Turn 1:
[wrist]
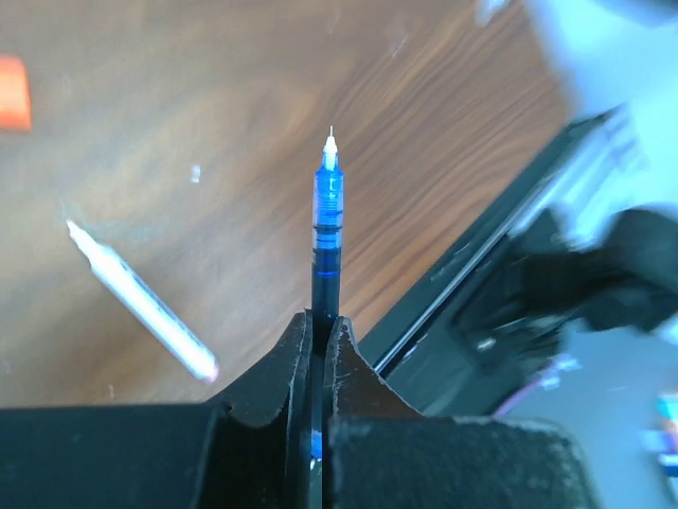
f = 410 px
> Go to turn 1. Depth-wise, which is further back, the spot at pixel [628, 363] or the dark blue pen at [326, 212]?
the spot at pixel [628, 363]
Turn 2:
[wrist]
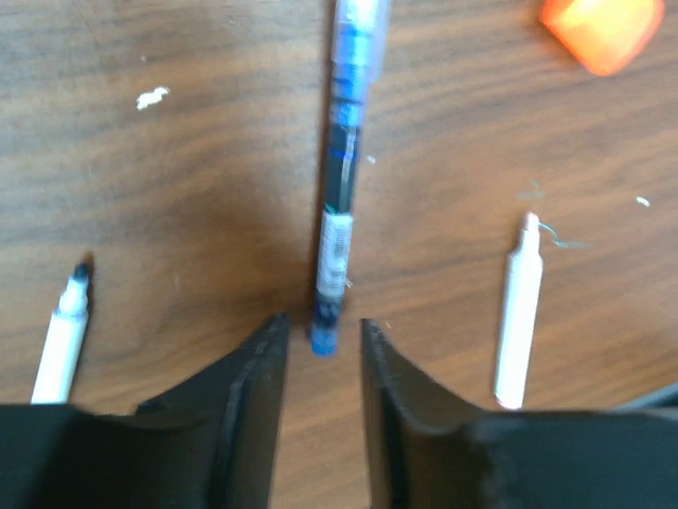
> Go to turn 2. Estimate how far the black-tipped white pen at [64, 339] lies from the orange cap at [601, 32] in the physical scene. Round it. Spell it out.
nineteen centimetres
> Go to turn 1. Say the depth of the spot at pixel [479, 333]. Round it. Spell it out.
thirty-seven centimetres
